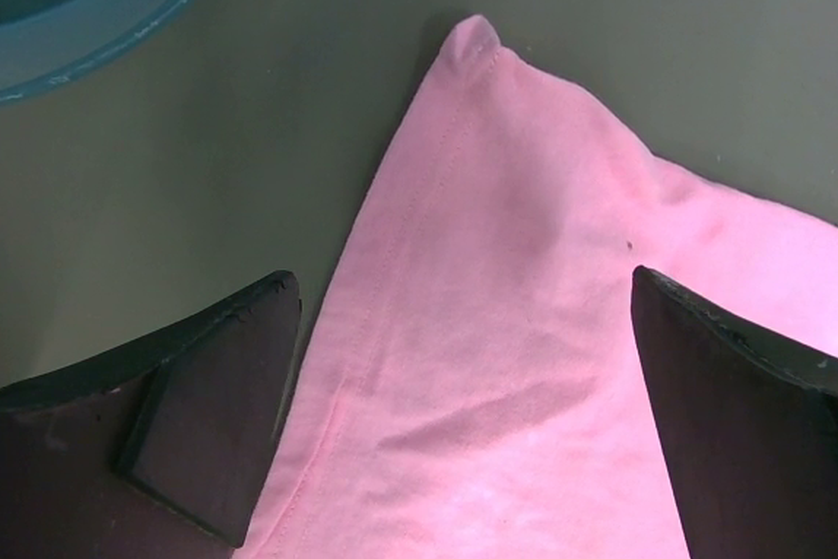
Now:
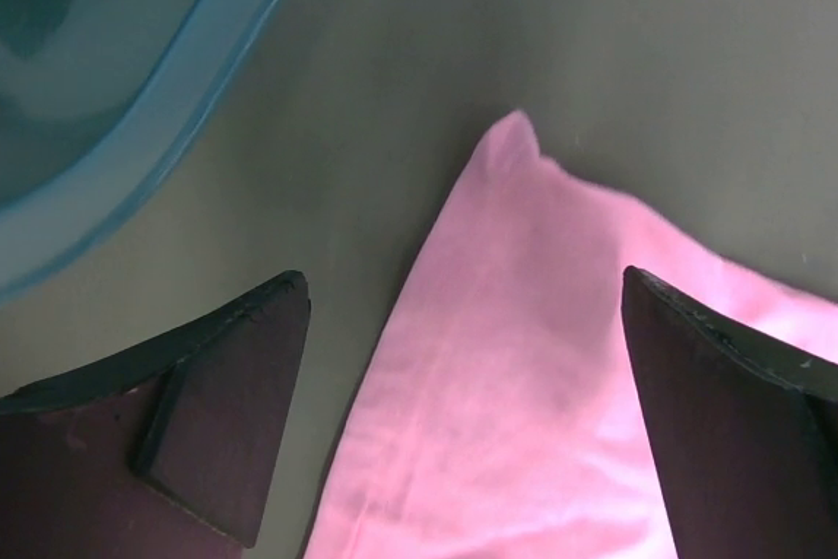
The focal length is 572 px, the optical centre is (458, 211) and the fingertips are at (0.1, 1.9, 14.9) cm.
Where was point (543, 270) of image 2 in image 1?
[504, 155]
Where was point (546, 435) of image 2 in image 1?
[506, 309]
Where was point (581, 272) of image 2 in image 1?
[537, 157]
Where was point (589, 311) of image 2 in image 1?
[543, 191]
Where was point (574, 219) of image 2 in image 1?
[531, 108]
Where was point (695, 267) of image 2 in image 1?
[633, 155]
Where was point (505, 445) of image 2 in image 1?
[470, 321]
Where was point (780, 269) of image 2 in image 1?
[699, 165]
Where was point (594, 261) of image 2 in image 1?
[548, 147]
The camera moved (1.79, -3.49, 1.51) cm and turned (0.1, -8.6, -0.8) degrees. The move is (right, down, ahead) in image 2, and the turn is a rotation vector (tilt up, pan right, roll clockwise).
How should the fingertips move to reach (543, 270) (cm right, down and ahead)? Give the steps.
In image 1: (504, 155)
Lens distortion: small
Corrected for the turn = (504, 155) rotated by (-0.1, 8.6, 0.8) degrees = (593, 156)
Parallax in y = 156 - 270 = -114 px
Pixels from centre = 156 - 211 = -55 px
Depth = (focal length × move down - pixels from centre × move ahead) / parallax = (572 × (-3.49) - (-55) × 1.51) / (-114) = (-1996.28 - (-83.05)) / (-114) = -1913.23 / (-114) = 16.8 cm
Right of the camera = (x - centre x) × depth / focal length = (543 - 458) × 16.8 / 572 = 2.5 cm
Down from the camera = (y - centre y) × depth / focal length = (270 - 211) × 16.8 / 572 = 1.7 cm
From the fingertips = (right, down, depth) - fingertips = (2.5, 1.7, 16.8) - (0.1, 1.9, 14.9) = (2.4, -0.2, 1.9) cm
Would the fingertips close on that exact spot? maybe
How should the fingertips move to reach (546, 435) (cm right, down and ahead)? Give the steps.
In image 1: (506, 309)
Lens distortion: small
Corrected for the turn = (506, 309) rotated by (-0.1, 8.6, 0.8) degrees = (593, 314)
Parallax in y = 314 - 435 = -121 px
Pixels from centre = 314 - 211 = 103 px
Depth = (focal length × move down - pixels from centre × move ahead) / parallax = (572 × (-3.49) - 103 × 1.51) / (-121) = (-1996.28 - 155.53) / (-121) = -2151.81 / (-121) = 17.8 cm
Right of the camera = (x - centre x) × depth / focal length = (546 - 458) × 17.8 / 572 = 2.7 cm
Down from the camera = (y - centre y) × depth / focal length = (435 - 211) × 17.8 / 572 = 7.0 cm
From the fingertips = (right, down, depth) - fingertips = (2.7, 7.0, 17.8) - (0.1, 1.9, 14.9) = (2.6, 5.1, 2.9) cm
Would the fingertips close on that exact spot? no
